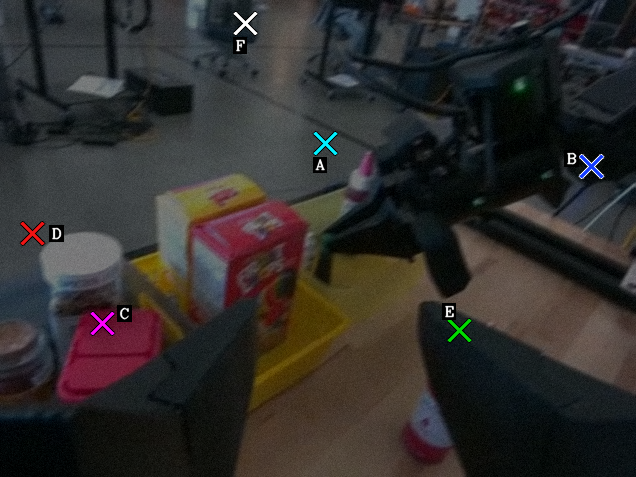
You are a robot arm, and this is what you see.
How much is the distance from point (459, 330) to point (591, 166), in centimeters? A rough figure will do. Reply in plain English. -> It comes to 34 centimetres.
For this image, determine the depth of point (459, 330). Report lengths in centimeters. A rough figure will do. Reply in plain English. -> Approximately 9 centimetres.
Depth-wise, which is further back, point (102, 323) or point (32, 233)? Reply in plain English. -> It's point (32, 233).
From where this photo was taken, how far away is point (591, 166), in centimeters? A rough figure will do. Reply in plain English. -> Close to 36 centimetres.
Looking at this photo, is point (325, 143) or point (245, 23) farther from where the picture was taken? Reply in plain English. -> Point (245, 23), I'd say.
